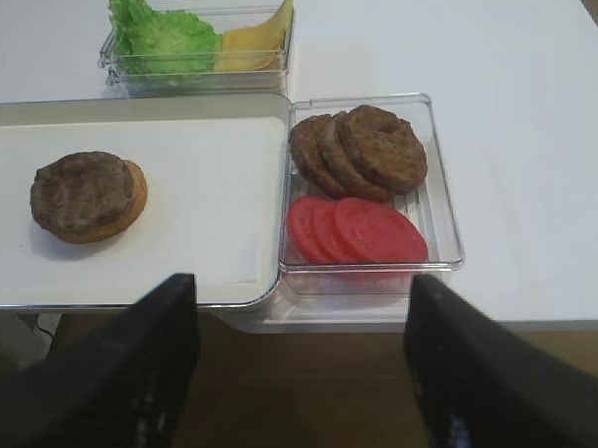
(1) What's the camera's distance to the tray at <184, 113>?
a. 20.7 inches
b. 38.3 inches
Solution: a
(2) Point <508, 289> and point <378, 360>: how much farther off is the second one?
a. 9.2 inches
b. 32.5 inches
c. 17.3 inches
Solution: b
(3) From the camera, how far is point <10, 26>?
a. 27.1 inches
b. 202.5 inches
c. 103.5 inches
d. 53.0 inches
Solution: a
